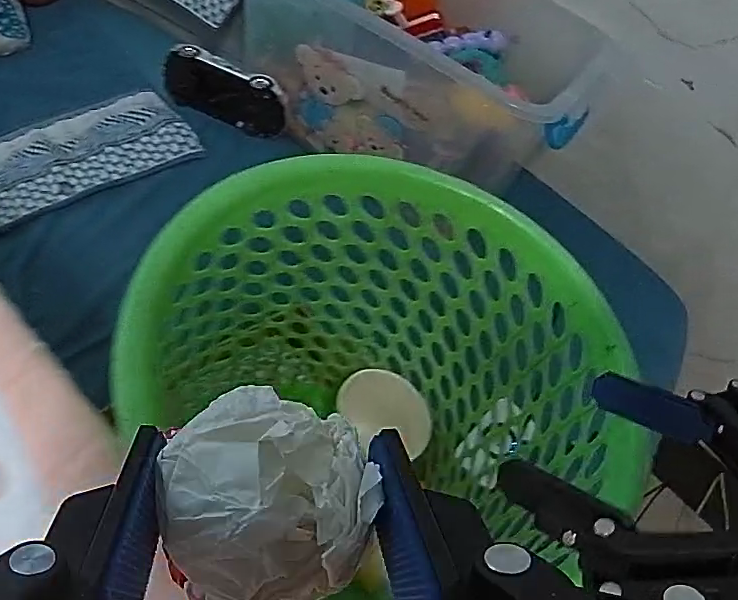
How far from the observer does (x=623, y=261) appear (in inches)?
33.95

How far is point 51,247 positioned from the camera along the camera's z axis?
0.61 meters

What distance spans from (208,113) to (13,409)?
64.1 centimetres

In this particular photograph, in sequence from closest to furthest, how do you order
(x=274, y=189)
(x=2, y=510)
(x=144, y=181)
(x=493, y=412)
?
(x=2, y=510) < (x=274, y=189) < (x=493, y=412) < (x=144, y=181)

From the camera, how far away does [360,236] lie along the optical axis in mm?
378

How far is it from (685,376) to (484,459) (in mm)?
700

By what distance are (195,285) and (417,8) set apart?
0.65 m

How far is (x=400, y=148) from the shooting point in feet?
2.30

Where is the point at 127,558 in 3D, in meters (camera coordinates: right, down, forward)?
(-0.034, 0.039, 0.080)

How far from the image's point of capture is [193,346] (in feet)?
1.14

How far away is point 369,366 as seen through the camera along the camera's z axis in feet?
1.56

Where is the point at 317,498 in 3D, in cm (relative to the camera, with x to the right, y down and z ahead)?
(-0.8, 3.4, 10.2)

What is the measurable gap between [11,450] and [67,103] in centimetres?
69.2

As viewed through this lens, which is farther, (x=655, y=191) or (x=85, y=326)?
(x=655, y=191)

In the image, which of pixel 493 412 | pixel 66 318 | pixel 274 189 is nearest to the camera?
pixel 274 189

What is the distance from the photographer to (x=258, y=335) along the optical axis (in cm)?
41.9

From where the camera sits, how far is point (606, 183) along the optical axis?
2.832ft

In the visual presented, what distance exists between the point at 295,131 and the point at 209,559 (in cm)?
74.3

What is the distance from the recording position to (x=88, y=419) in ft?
0.76

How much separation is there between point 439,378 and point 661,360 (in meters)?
0.48

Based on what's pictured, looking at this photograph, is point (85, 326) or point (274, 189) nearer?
point (274, 189)

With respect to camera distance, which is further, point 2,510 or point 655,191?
point 655,191

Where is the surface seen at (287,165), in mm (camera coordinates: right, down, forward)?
(-43, -72, 323)
